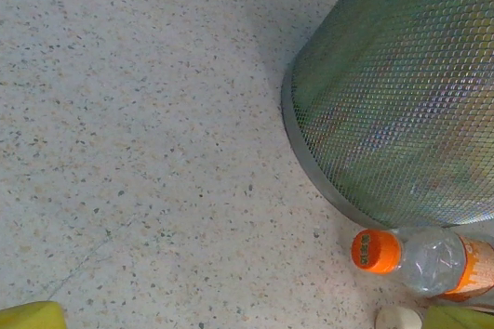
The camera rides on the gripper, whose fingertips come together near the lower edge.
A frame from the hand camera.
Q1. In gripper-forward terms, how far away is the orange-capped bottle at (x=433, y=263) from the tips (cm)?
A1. That'd be 14.4 centimeters.

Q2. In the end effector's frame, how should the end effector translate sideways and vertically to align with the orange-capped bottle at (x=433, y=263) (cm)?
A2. It's 13.9 centimeters to the right and 9.4 centimeters down in the gripper's frame.

